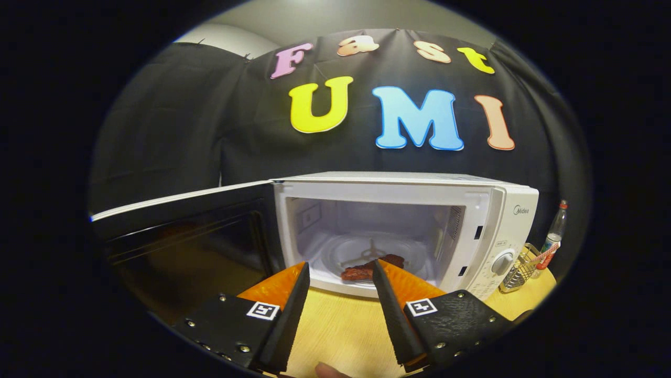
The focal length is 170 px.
Could you estimate how far the spot at pixel x=312, y=143 is from the camera?
1) 68.7 centimeters 2) 122.0 centimeters
1
Could you estimate how far the spot at pixel x=290, y=134 is from the camera?
1) 99.3 centimeters 2) 70.8 centimeters
2
Could you estimate how far the spot at pixel x=346, y=138 is from the camera?
1) 27.5 centimeters 2) 42.1 centimeters 3) 64.5 centimeters
3
Could you estimate how far the spot at pixel x=451, y=146 is from the camera?
1) 52.4 centimeters 2) 98.9 centimeters
1
Could you estimate how far the spot at pixel x=448, y=115 is from the camera?
1) 11.9 centimeters 2) 50.4 centimeters 3) 24.5 centimeters
2
Could you estimate how far the spot at pixel x=446, y=137 is from the camera?
1) 24.7 centimeters 2) 76.4 centimeters 3) 36.0 centimeters 4) 52.4 centimeters
4
How far apart, point to point, are the spot at pixel x=274, y=78 and the spot at pixel x=312, y=143?
1) 110.0 centimeters 2) 29.8 centimeters 3) 57.3 centimeters
3
Estimate the distance between the camera and the spot at pixel x=274, y=78.
1) 145.5 centimeters 2) 70.0 centimeters
2
